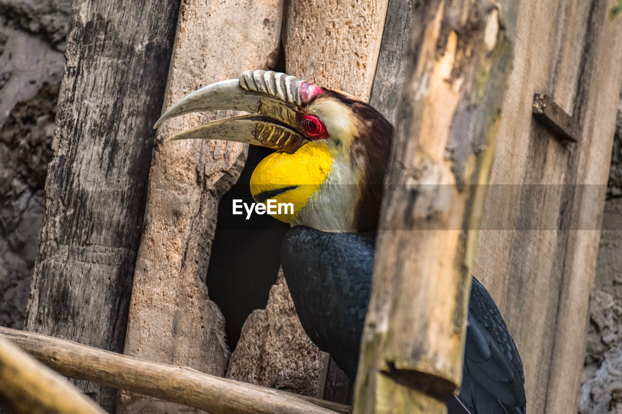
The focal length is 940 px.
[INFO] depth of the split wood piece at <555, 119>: 4.1 ft
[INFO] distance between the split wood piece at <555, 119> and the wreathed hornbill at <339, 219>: 1.2 ft
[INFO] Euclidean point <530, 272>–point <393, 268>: 1.8 ft
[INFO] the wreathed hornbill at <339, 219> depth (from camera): 3.5 ft
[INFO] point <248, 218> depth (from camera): 4.2 ft
